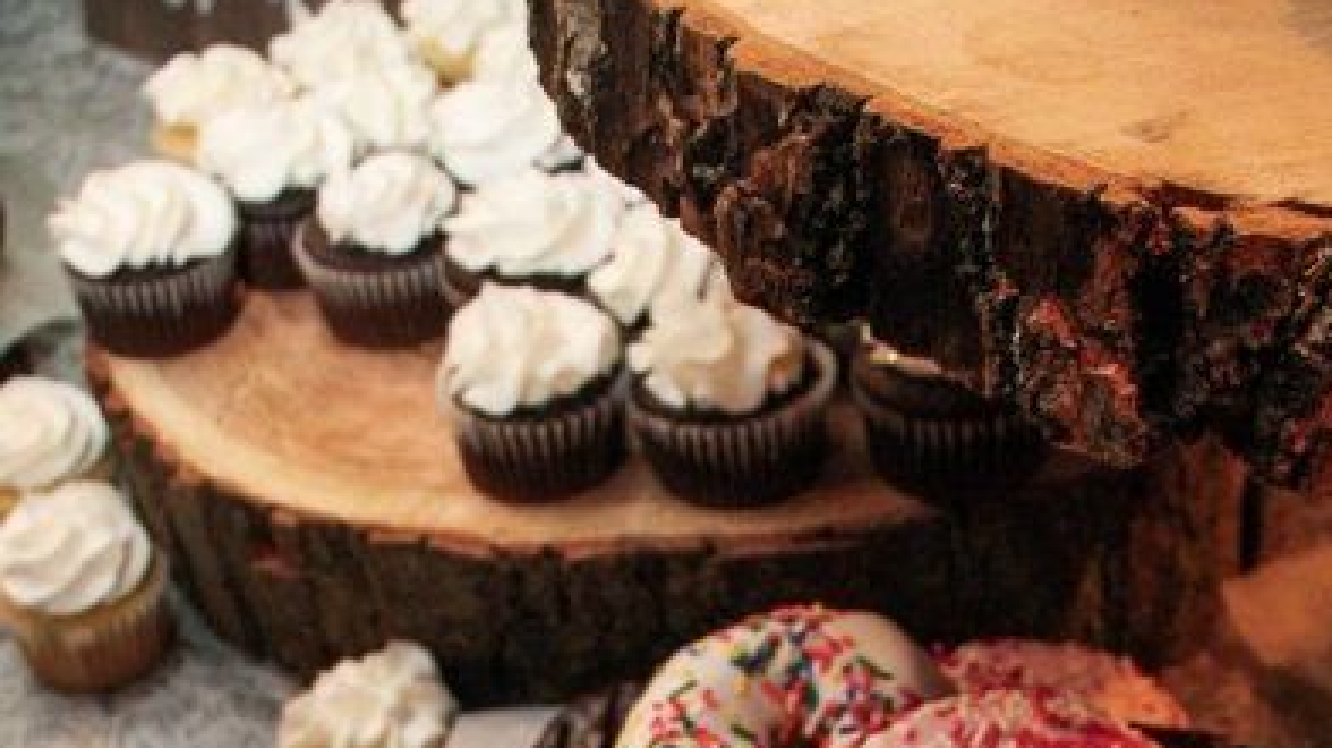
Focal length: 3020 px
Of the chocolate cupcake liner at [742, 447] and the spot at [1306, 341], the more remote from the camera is the chocolate cupcake liner at [742, 447].
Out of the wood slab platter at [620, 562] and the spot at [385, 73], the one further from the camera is the spot at [385, 73].
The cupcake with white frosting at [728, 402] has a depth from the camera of 856 mm.
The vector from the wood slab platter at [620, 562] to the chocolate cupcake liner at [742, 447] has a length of 51 mm.
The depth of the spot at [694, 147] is 672 mm.
